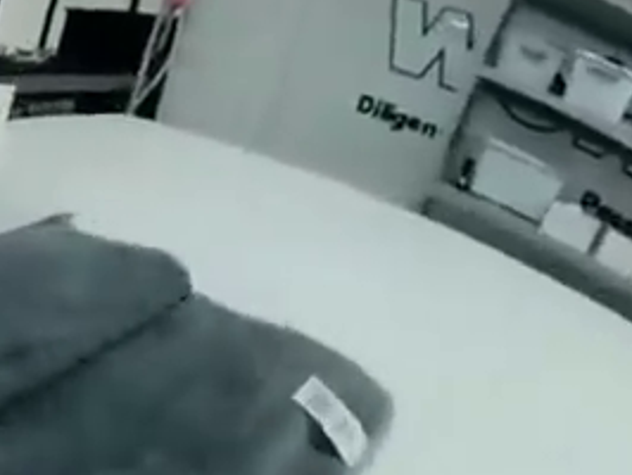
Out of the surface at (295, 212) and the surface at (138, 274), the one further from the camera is the surface at (295, 212).
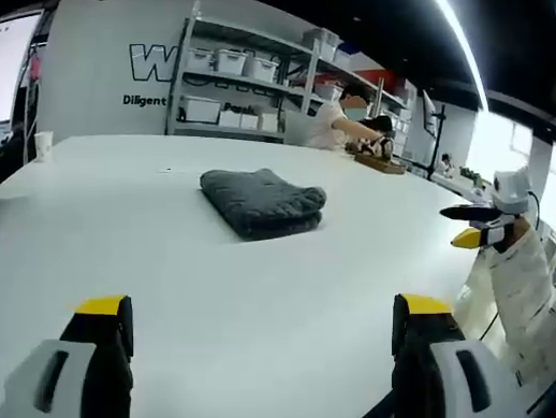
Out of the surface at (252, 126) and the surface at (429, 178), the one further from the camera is the surface at (252, 126).
